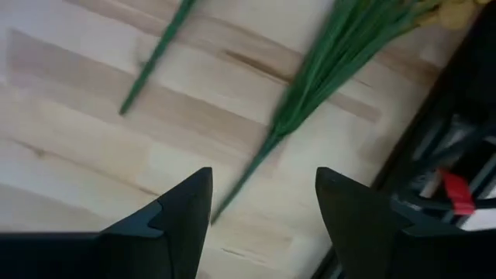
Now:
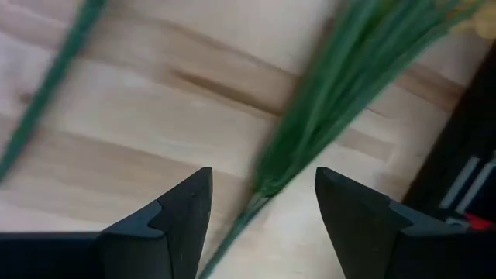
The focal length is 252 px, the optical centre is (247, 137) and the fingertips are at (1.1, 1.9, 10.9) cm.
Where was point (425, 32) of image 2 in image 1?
[390, 24]
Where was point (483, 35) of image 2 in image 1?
[450, 27]
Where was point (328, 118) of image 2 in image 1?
[322, 83]
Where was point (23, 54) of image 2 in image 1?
[142, 39]
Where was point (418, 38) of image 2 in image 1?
[385, 28]
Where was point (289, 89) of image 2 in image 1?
[298, 64]
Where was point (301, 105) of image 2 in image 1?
[304, 74]
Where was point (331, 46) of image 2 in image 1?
[325, 34]
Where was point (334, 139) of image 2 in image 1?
[328, 98]
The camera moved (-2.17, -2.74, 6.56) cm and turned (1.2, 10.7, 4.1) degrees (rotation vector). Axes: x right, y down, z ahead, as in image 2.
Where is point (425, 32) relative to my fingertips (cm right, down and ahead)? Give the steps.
In image 1: (390, 24)
Lens distortion: small
Without the rotation = (390, 24) rotated by (-1.2, -10.7, -4.1) degrees = (325, 31)
Parallax in x = 325 - 425 = -100 px
Pixels from centre = 325 - 247 = 78 px
Depth = (focal length * move right - pixels from centre * move ahead) / parallax = (252 * (-2.17) - 78 * 6.56) / (-100) = (-546.84 - 511.68) / (-100) = -1058.52 / (-100) = 10.6 cm
Right of the camera = (x - centre x) * depth / focal length = (425 - 247) * 10.6 / 252 = 7.5 cm
Down from the camera = (y - centre y) * depth / focal length = (32 - 137) * 10.6 / 252 = -4.4 cm
Offset = (right, down, depth) - fingertips = (7.5, -4.4, 10.6) - (1.1, 1.9, 10.9) = (6.4, -6.3, -0.3) cm
Between the fingers? no
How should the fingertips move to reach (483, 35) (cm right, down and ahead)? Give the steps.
In image 1: (450, 27)
Lens distortion: small
Without the rotation = (450, 27) rotated by (-1.2, -10.7, -4.1) degrees = (374, 34)
Parallax in x = 374 - 483 = -109 px
Pixels from centre = 374 - 247 = 127 px
Depth = (focal length * move right - pixels from centre * move ahead) / parallax = (252 * (-2.17) - 127 * 6.56) / (-109) = (-546.84 - 833.12) / (-109) = -1379.96 / (-109) = 12.7 cm
Right of the camera ≈ 12.1 cm
Down from the camera ≈ -5.2 cm
Offset = (right, down, depth) - fingertips = (12.1, -5.2, 12.7) - (1.1, 1.9, 10.9) = (11.0, -7.1, 1.8) cm
Between the fingers? no
